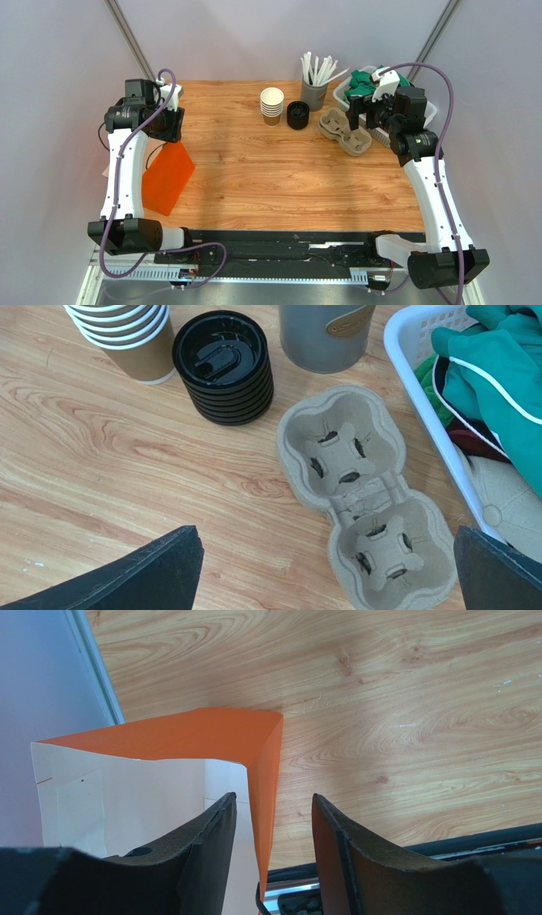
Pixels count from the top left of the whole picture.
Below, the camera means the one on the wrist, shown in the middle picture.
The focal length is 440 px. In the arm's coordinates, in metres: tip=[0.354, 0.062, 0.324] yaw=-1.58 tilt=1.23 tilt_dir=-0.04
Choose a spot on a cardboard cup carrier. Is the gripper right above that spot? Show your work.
Cardboard cup carrier: pixel (365, 498)
Going straight down, the gripper lands at: (308, 609)
Gap right in the picture ≈ 0.045 m
Gap up in the picture ≈ 0.084 m
Picture right, in the arm's axes = (cos(yaw), sin(yaw)) = (cos(-1.58), sin(-1.58)) = (-0.009, -1.000)
Picture up, in the arm's axes = (-sin(yaw), cos(yaw)) = (1.000, -0.009)
Move = gap right × picture right + gap up × picture up = 0.045 × (-0.009, -1.000) + 0.084 × (1.000, -0.009) = (0.084, -0.046) m
New position = tip + move = (0.354, 0.062) + (0.084, -0.046) = (0.438, 0.016) m
Distance to move = √(0.084² + (-0.046)²) = 0.096 m
Lined up (within 0.02 m)? 0.096 ≥ 0.02, so no
